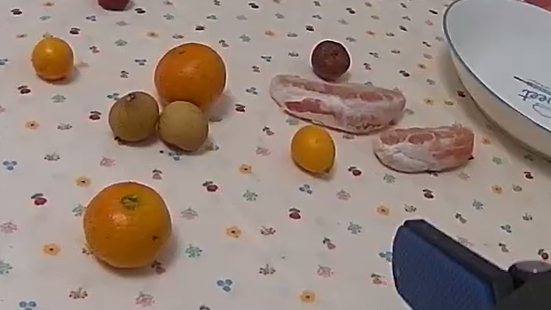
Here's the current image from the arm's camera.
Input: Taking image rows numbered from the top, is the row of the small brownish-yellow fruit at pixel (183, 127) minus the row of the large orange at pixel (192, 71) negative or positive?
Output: Positive
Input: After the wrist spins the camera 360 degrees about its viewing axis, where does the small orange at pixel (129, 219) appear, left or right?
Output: Left
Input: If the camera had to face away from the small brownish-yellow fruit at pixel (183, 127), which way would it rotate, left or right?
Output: Right
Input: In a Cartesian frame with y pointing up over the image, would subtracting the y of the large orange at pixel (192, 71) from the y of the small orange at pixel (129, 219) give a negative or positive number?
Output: Negative
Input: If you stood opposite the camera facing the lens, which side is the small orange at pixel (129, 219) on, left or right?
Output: Right
